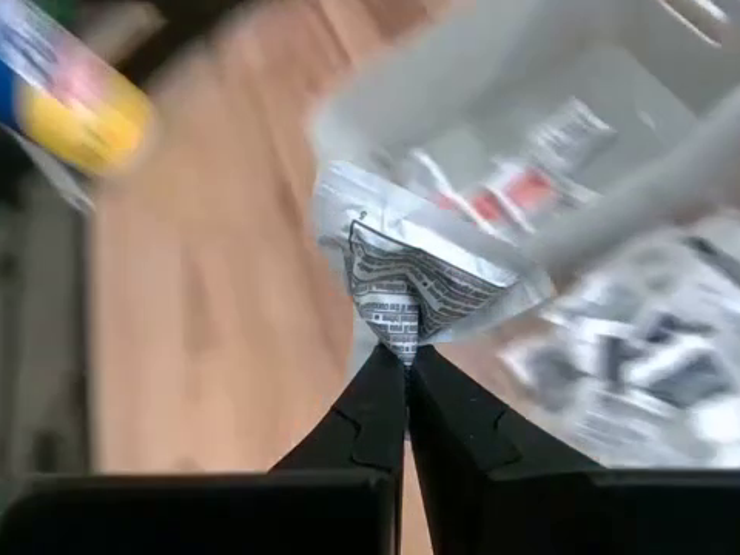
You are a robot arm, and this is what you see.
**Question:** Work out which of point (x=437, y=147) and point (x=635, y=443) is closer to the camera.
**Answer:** point (x=635, y=443)

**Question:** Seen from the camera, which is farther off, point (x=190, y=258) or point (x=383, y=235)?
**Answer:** point (x=190, y=258)

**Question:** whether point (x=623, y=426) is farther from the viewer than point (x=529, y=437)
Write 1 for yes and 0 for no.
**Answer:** 1

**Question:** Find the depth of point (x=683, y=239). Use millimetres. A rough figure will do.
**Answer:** 248 mm

